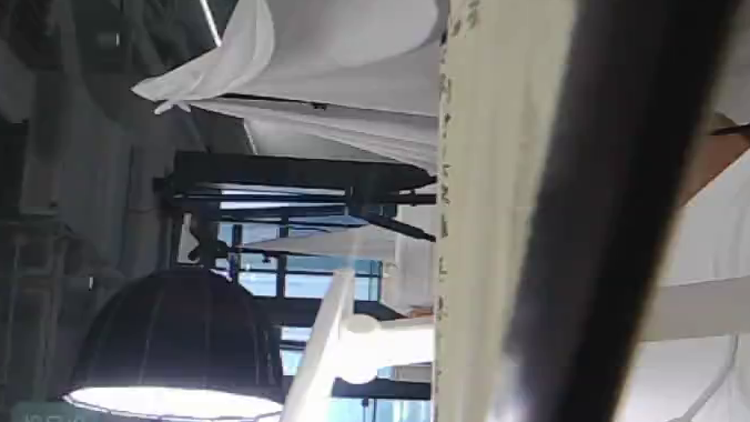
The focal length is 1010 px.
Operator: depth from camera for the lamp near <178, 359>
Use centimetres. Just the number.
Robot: 342
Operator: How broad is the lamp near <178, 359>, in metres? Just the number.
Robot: 0.66
